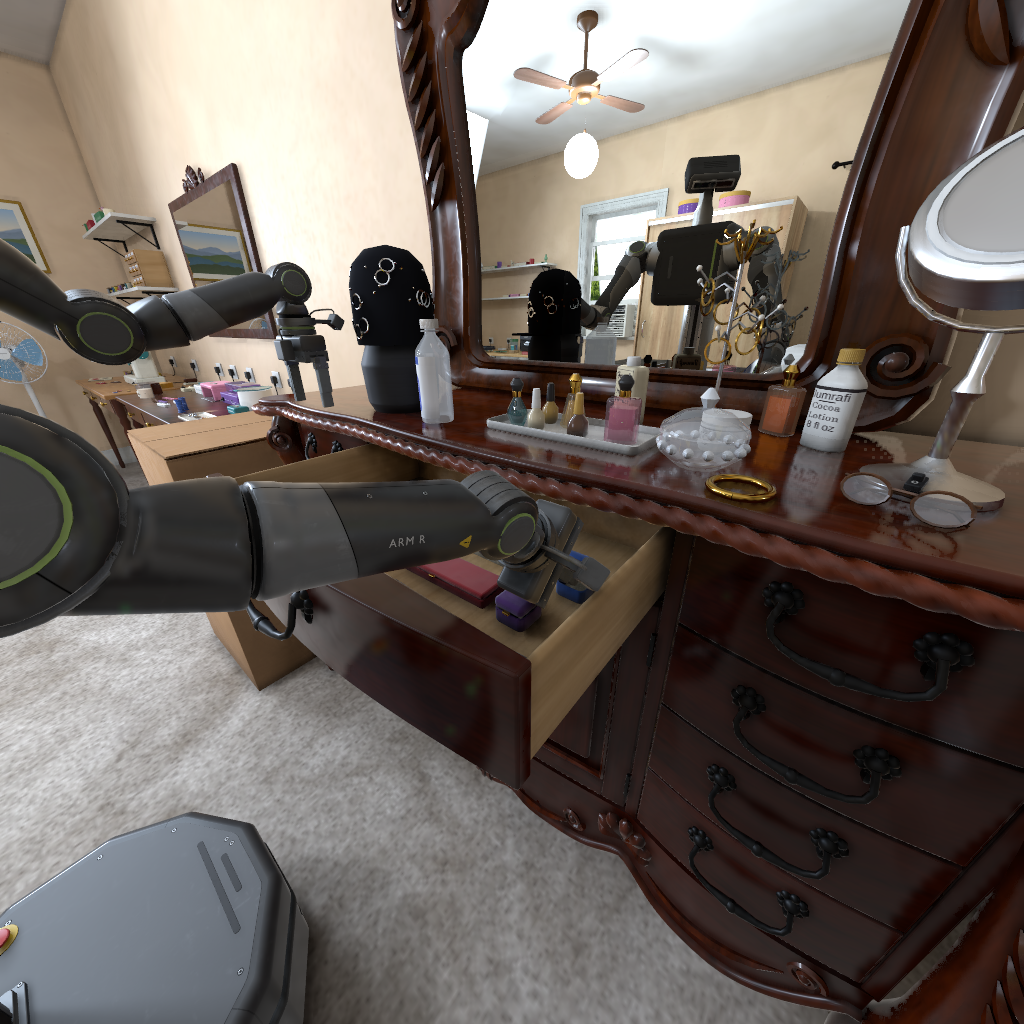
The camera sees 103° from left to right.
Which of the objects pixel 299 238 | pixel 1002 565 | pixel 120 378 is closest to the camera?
pixel 1002 565

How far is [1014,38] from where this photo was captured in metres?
0.45

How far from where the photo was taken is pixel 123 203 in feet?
9.34

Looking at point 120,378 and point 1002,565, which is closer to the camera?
point 1002,565

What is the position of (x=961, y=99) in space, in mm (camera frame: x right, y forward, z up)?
(546, 488, 501)

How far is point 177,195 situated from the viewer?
2.23 meters

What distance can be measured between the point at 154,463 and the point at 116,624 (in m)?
1.07

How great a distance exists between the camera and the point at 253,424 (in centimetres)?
134.8

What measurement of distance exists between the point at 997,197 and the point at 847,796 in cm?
59.6

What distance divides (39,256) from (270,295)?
4200mm

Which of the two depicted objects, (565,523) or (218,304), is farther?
(218,304)

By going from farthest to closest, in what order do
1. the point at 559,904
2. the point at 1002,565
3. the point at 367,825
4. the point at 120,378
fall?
1. the point at 120,378
2. the point at 367,825
3. the point at 559,904
4. the point at 1002,565

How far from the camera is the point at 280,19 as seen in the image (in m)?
1.29

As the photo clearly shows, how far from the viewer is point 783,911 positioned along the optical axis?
57.9 centimetres

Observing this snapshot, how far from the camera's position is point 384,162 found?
1219mm

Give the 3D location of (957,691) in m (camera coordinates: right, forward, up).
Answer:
(0.411, 0.371, -0.165)

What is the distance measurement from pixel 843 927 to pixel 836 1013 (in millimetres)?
254

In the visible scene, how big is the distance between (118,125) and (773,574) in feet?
13.45

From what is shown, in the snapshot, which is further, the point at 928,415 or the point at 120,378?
the point at 120,378

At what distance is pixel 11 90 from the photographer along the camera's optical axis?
9.100ft

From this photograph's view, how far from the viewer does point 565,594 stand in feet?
1.82

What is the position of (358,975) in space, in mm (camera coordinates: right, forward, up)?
(-301, 788, -908)

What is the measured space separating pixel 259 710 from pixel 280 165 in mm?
2006
